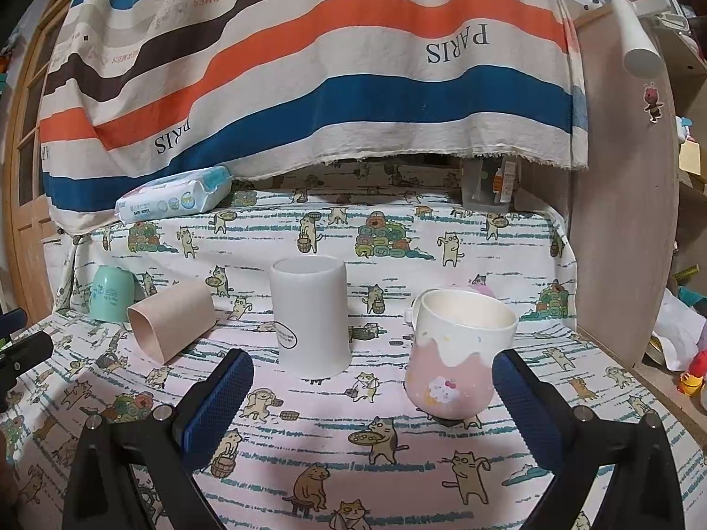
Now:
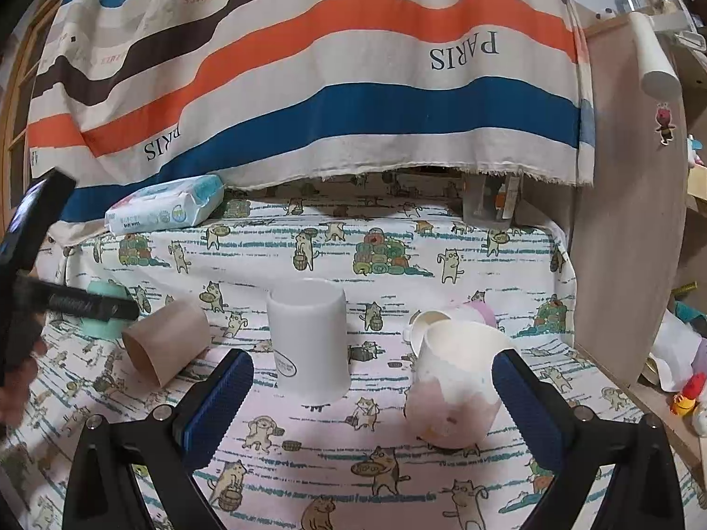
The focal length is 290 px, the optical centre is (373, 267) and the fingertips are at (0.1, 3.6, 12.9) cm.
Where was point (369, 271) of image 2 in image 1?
[371, 254]
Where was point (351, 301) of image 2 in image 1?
[353, 283]
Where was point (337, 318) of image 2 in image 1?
[338, 290]
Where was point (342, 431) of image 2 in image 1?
[341, 402]
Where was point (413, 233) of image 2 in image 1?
[413, 216]
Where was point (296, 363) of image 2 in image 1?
[297, 334]
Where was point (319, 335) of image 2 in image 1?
[320, 308]
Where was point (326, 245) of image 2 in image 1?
[329, 228]
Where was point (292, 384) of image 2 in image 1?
[292, 356]
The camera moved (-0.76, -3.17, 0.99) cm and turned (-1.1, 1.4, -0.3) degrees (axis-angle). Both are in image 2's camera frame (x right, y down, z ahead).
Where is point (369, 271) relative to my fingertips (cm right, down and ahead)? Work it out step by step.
In image 1: (371, 254)
Lens distortion: small
Without the rotation = (371, 254) rotated by (1.1, -1.4, 0.3) degrees = (364, 248)
Disparity in y = 248 − 271 = -23 px
Pixels from centre = 248 − 267 = -19 px
Depth = (focal length × move down − pixels from centre × move ahead) ÷ disparity = (290 × (-3.17) − (-19) × 0.99) ÷ (-23) = (-919.3 − (-18.81)) ÷ (-23) = -900.49 ÷ (-23) = 39.2 cm
Right of the camera = (x − centre x) × depth ÷ focal length = (369 − 373) × 39.2 ÷ 290 = -0.5 cm
Down from the camera = (y − centre y) × depth ÷ focal length = (271 − 267) × 39.2 ÷ 290 = 0.5 cm
Offset = (right, down, depth) − fingertips = (-0.5, 0.5, 39.2) − (0.1, 3.6, 12.9) = (-0.6, -3.1, 26.3) cm
Between the fingers? no
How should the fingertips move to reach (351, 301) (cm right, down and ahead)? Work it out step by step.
In image 1: (353, 283)
Lens distortion: small
Without the rotation = (353, 283) rotated by (1.1, -1.4, 0.3) degrees = (346, 277)
Disparity in y = 277 − 301 = -24 px
Pixels from centre = 277 − 267 = 10 px
Depth = (focal length × move down − pixels from centre × move ahead) ÷ disparity = (290 × (-3.17) − 10 × 0.99) ÷ (-24) = (-919.3 − 9.9) ÷ (-24) = -929.2 ÷ (-24) = 38.7 cm
Right of the camera = (x − centre x) × depth ÷ focal length = (351 − 373) × 38.7 ÷ 290 = -2.9 cm
Down from the camera = (y − centre y) × depth ÷ focal length = (301 − 267) × 38.7 ÷ 290 = 4.5 cm
Offset = (right, down, depth) − fingertips = (-2.9, 4.5, 38.7) − (0.1, 3.6, 12.9) = (-3.0, 0.9, 25.8) cm
Between the fingers? no
